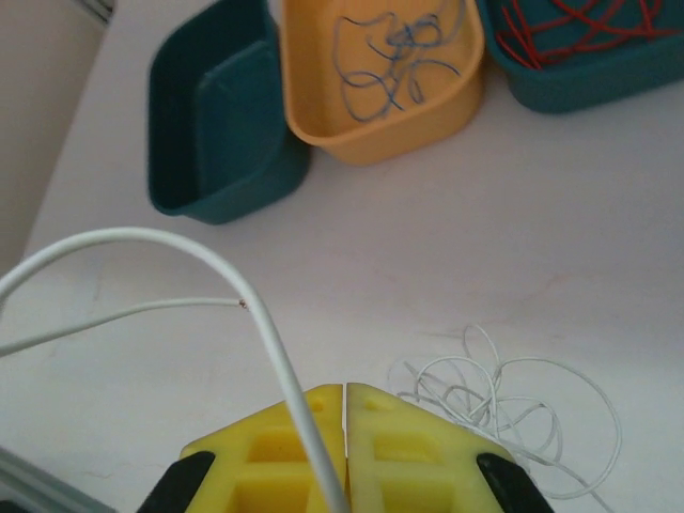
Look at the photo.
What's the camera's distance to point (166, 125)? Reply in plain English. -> Point (166, 125) lies at roughly 46.1 centimeters from the camera.
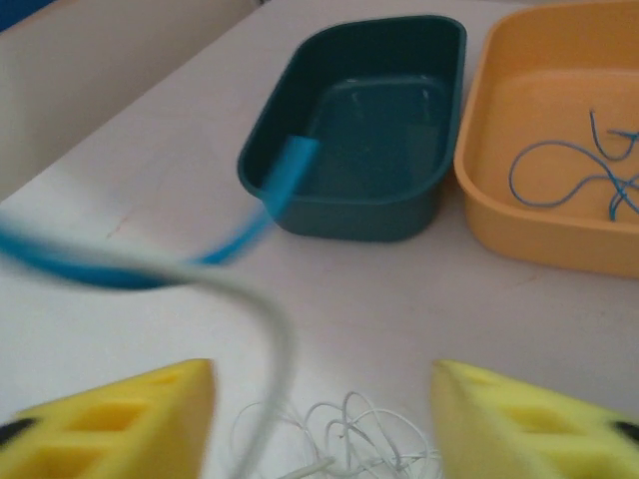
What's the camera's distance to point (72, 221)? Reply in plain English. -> Point (72, 221) lies at roughly 42.8 centimeters from the camera.
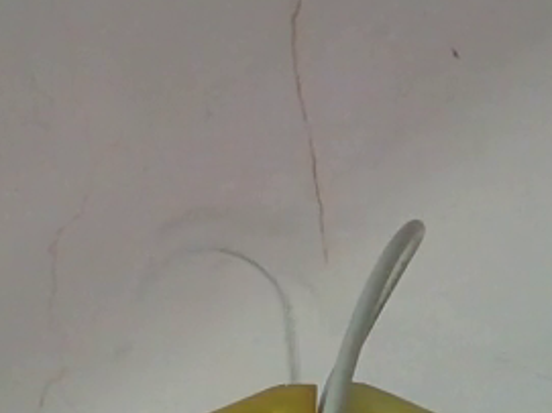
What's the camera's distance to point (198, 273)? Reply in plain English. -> Point (198, 273) lies at roughly 23.5 centimeters from the camera.
